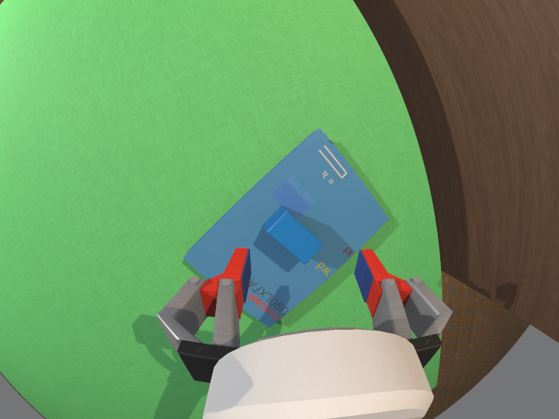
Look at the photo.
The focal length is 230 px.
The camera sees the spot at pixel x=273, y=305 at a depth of 223 millimeters.
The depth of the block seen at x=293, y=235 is 184 millimeters.
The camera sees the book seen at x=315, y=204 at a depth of 209 millimeters.
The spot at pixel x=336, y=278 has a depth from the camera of 245 millimeters.
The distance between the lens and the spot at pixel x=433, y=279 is 275 millimeters.
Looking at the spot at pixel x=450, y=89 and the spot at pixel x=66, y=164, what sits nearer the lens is the spot at pixel x=66, y=164.
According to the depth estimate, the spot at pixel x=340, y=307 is 254 millimeters from the camera.
